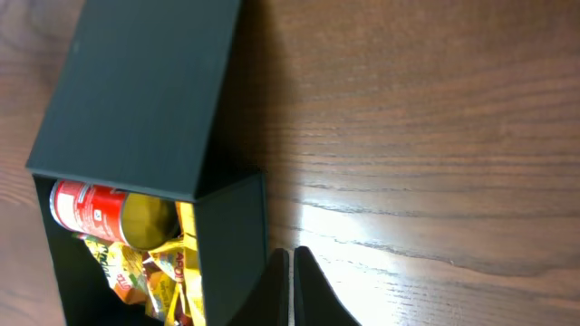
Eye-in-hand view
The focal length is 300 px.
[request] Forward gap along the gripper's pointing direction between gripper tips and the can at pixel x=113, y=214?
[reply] Approx. 4.9 inches
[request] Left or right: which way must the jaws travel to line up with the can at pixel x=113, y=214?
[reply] Left
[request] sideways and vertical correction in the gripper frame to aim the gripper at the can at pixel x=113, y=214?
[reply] Left by 5.5 inches; down by 2.6 inches
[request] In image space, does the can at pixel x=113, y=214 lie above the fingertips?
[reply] Yes
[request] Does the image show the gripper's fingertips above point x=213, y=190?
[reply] No
